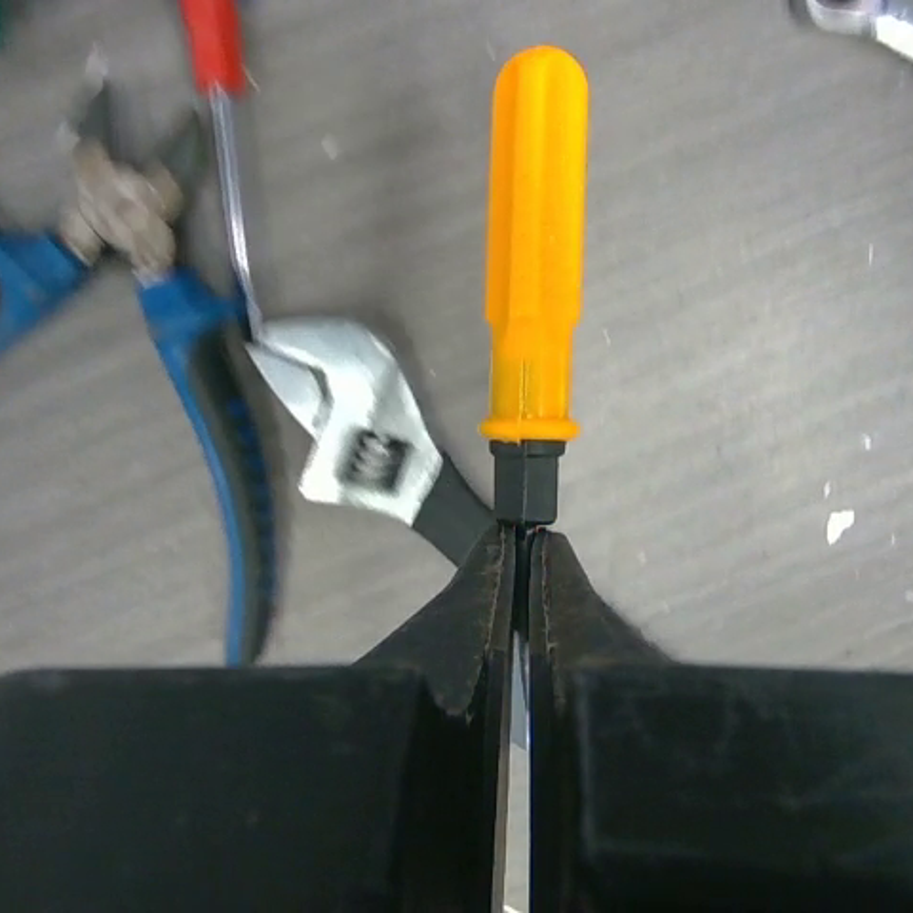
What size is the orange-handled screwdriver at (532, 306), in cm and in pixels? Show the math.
Physical size ≈ 8.3 cm
Edges: (526, 524), (541, 48)
Apparent size = √((541 − 526)² + (524 − 48)²) = 476 px
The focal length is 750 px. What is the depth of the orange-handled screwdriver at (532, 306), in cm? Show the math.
Distance from the camera = focal length × physical size ÷ apparent size = 750 × 8.3 ÷ 476 = 13.1 cm
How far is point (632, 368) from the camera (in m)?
0.216
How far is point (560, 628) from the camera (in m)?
0.093
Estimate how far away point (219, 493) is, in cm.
19.6
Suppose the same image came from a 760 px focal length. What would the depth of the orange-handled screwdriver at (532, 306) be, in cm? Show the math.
Distance from the camera = focal length × physical size ÷ apparent size = 760 × 8.3 ÷ 476 = 13.3 cm
